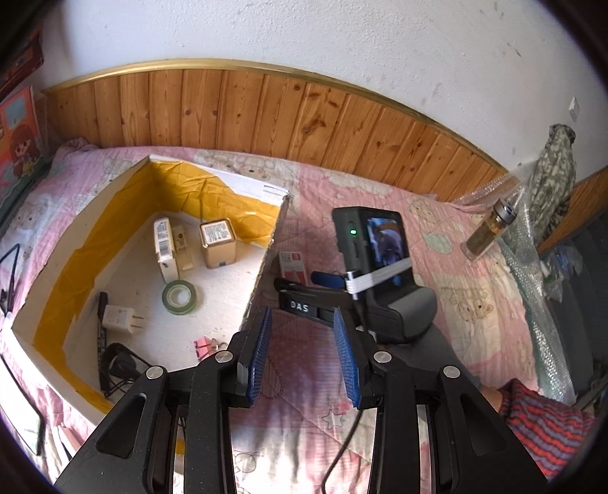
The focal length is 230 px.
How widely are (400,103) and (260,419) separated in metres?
0.650

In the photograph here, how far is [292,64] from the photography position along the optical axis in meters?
0.375

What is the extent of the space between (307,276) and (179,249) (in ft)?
0.653

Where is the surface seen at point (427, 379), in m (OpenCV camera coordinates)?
(0.046, 0.046, 0.067)

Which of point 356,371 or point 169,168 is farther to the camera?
point 169,168

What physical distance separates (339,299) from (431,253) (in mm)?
394

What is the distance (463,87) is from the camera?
0.378 m

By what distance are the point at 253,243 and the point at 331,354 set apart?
20.1 centimetres

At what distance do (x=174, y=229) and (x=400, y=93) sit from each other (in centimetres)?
55.5

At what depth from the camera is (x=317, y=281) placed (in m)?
0.321

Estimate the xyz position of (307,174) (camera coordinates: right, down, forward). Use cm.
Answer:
(1.7, -18.2, 53.1)

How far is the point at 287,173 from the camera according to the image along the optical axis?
1.688 ft

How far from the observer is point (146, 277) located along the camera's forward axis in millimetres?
280

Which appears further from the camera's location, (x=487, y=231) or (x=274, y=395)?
(x=487, y=231)

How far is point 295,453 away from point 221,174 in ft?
1.156

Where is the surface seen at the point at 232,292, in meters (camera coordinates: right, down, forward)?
(-0.093, 0.055, 0.307)

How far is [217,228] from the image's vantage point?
30.6cm

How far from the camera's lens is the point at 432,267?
446 mm

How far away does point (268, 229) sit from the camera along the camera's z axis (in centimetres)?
33.2

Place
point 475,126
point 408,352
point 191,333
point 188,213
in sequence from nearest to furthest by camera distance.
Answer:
point 408,352
point 191,333
point 188,213
point 475,126

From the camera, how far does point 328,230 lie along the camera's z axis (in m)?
0.431

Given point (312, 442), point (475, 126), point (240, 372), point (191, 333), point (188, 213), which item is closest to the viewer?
point (240, 372)

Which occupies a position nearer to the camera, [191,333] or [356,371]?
[356,371]
